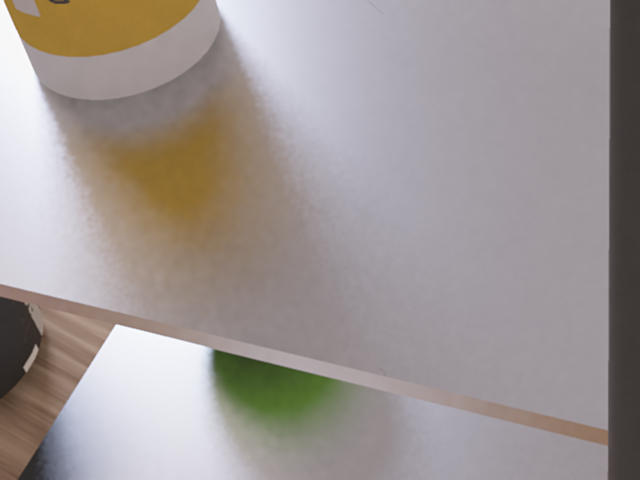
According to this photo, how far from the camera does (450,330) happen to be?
0.860 feet

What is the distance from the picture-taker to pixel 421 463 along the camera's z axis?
1.378ft

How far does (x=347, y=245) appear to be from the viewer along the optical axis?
284 millimetres

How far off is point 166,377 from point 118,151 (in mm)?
162

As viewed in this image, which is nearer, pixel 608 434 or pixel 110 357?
pixel 608 434

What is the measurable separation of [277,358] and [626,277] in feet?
0.317

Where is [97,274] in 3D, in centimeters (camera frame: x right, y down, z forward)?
(-5.2, 0.8, 29.1)

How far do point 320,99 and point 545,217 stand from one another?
73mm

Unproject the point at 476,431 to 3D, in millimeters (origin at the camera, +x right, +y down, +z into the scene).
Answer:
(54, 66, 425)

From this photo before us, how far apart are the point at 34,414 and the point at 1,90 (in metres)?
0.165

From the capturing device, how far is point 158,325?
0.915 feet

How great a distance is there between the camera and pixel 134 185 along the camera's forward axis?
310 millimetres

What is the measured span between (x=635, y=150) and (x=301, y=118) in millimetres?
153

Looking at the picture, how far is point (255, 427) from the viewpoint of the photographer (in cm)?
44.2

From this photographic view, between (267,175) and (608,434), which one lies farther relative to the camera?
(267,175)

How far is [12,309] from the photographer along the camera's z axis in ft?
1.517

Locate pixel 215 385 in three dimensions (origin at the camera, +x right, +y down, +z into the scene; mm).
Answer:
(-39, 54, 458)

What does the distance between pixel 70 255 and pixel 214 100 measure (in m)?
0.060

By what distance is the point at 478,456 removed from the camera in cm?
41.8

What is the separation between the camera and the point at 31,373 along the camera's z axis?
0.484 meters

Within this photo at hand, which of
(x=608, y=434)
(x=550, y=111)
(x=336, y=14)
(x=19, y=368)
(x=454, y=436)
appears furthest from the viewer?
(x=19, y=368)

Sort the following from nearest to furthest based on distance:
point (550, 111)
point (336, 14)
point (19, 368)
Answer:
point (550, 111)
point (336, 14)
point (19, 368)

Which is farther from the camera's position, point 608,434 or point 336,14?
point 336,14
